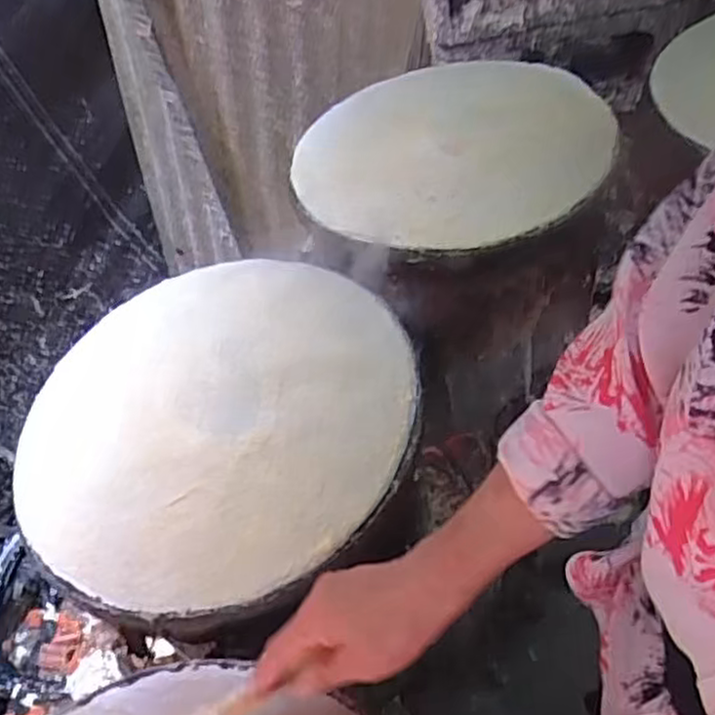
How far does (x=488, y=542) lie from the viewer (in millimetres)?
430

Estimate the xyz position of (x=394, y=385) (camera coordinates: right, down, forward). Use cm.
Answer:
(3.3, 2.6, 65.1)

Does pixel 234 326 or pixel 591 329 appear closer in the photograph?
pixel 591 329

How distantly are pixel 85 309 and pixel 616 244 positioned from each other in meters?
1.167

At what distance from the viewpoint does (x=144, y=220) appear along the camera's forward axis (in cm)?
165.2

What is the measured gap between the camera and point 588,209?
0.791m

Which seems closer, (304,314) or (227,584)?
(227,584)

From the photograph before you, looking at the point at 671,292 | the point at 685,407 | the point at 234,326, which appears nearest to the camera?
the point at 685,407

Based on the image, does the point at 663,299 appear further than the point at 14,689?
No

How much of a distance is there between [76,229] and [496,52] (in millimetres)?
925

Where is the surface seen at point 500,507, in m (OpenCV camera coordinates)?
(0.086, 0.090, 0.428)

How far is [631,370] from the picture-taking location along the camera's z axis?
411mm

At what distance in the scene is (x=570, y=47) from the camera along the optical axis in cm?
120.2

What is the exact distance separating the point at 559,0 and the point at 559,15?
0.073 ft

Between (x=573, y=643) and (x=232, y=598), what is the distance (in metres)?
0.862

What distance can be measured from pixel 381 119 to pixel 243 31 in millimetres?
356

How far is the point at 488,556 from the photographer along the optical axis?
0.431 m

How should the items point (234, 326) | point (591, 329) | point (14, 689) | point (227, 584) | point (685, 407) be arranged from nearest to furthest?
1. point (685, 407)
2. point (591, 329)
3. point (227, 584)
4. point (234, 326)
5. point (14, 689)

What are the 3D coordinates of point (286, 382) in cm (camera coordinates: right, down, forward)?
(-6.6, 2.4, 66.4)

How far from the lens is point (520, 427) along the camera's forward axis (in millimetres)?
444

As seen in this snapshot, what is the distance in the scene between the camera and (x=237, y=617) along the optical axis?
1.825ft

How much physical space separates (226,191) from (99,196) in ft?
1.175

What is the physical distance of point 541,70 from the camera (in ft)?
3.255
